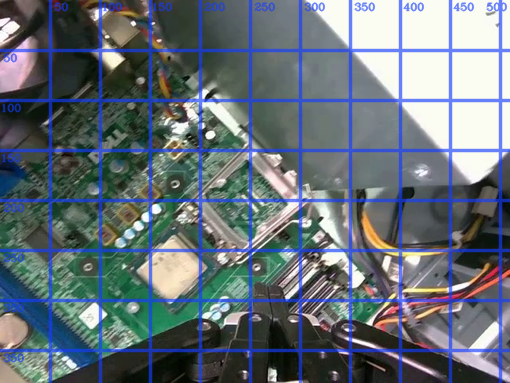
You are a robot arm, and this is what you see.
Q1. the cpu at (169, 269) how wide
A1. roughly 33 millimetres

